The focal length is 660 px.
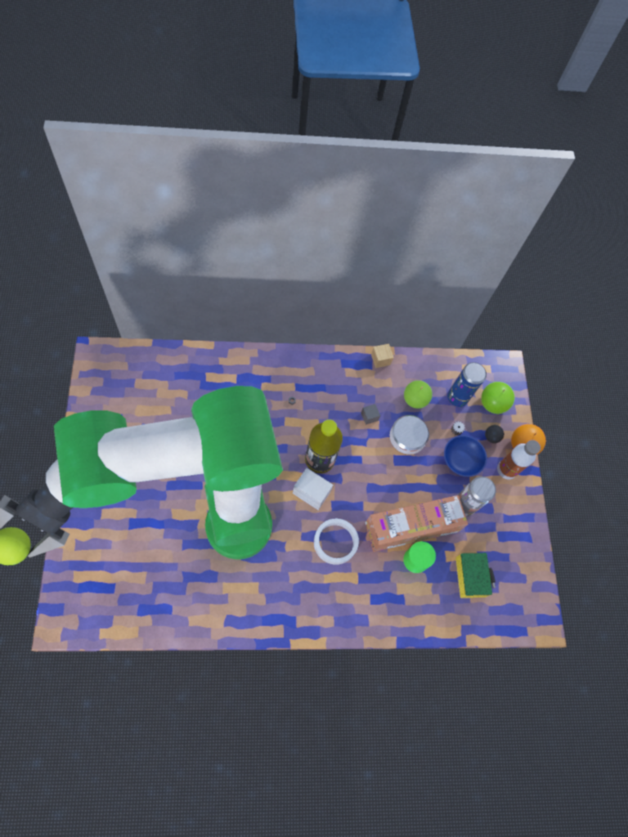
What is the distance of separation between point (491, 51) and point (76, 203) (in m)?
2.467

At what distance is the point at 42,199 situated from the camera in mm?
2565

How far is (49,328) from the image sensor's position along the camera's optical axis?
235.1 centimetres

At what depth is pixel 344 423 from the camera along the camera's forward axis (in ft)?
4.930

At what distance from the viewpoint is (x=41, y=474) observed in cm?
214.6

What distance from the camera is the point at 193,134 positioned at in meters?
1.323

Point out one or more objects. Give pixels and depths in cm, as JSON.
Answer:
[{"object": "block", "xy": [312, 489], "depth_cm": 137.3}]

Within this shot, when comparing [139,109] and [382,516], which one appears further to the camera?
[139,109]

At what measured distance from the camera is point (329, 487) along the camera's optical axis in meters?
1.377

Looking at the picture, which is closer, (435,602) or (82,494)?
(82,494)

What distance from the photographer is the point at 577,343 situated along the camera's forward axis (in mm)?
2521

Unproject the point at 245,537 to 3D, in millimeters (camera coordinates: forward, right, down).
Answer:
(1234, -129, 224)

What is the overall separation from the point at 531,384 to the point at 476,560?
4.071 ft

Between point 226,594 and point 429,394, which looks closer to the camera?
point 226,594

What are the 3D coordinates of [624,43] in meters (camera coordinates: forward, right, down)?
(3.214, 1.522, -1.839)

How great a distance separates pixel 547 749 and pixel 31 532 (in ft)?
5.629

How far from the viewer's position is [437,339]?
2100 mm

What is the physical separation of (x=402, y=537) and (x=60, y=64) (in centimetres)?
265.8
